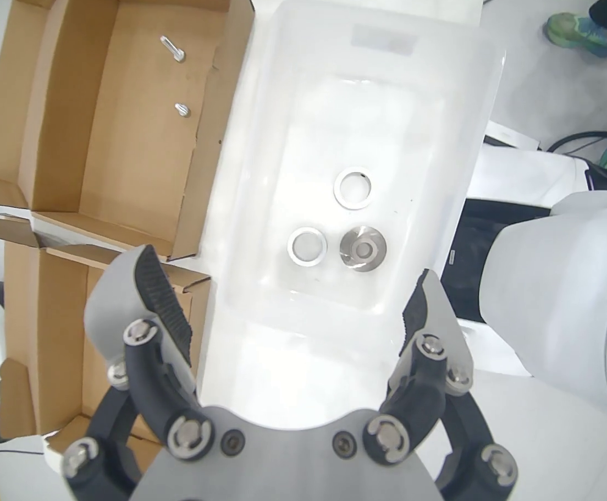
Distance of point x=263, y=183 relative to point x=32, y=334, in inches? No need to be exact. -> 16 inches
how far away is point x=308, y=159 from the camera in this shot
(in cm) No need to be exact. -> 33 centimeters
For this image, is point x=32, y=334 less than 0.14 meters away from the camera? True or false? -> false
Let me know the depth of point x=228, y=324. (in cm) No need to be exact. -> 36 centimeters
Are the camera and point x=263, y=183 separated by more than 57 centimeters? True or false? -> false
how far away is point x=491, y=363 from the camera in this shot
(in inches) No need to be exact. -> 29 inches
